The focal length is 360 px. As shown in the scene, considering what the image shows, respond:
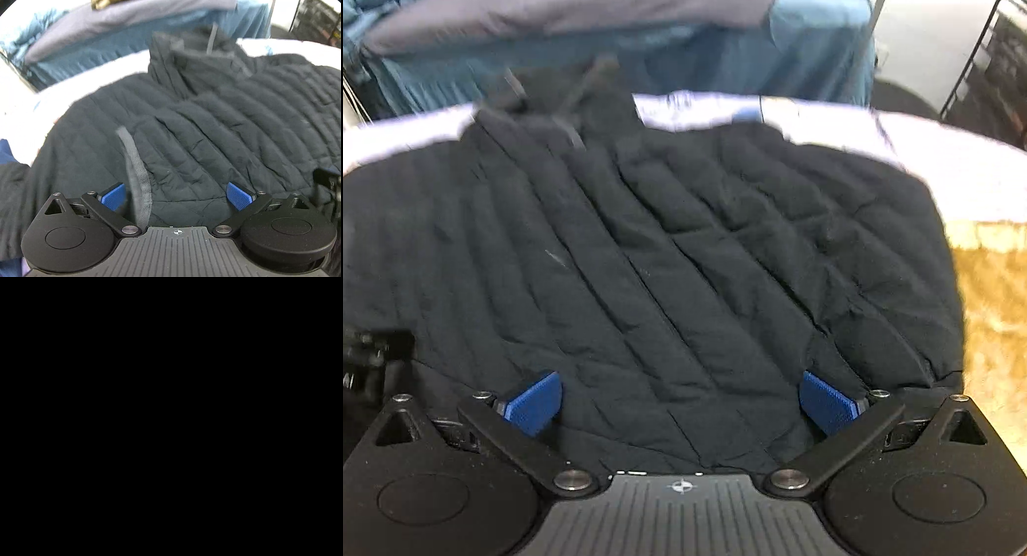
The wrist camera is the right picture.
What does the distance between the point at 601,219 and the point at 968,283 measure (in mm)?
221

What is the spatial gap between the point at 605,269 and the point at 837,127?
0.277 m

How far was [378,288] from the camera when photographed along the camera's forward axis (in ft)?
0.631

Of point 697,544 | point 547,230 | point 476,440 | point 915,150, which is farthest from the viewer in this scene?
point 915,150

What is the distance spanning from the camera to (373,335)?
5.17 inches

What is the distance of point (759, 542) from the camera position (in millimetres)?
42

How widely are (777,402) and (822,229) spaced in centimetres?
8.0

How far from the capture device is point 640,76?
2.059 ft

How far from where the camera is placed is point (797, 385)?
15.2 cm

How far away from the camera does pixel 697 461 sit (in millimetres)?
142

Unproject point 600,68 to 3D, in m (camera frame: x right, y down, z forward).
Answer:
(-0.073, -0.184, 0.279)

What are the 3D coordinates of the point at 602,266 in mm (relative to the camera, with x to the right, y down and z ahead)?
(-42, -6, 184)

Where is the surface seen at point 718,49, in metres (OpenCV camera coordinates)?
(0.057, -0.380, 0.529)

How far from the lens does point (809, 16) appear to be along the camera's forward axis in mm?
464

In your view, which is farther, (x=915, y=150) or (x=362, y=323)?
(x=915, y=150)

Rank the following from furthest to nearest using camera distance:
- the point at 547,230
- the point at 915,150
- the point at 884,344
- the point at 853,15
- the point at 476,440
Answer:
the point at 853,15 > the point at 915,150 > the point at 547,230 > the point at 884,344 > the point at 476,440

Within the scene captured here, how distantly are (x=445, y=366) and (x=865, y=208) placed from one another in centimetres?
23.7

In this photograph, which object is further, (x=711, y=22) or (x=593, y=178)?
(x=711, y=22)

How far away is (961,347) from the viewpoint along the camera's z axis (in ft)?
0.394

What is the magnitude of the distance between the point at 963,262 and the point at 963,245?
0.023 meters

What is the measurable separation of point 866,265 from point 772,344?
0.179 ft

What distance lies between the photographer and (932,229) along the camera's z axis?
0.144 meters

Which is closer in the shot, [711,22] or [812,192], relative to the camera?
[812,192]
